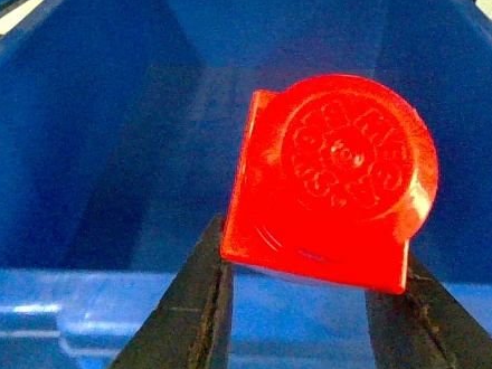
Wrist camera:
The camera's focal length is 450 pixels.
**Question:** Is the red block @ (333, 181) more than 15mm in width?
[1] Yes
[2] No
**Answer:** 1

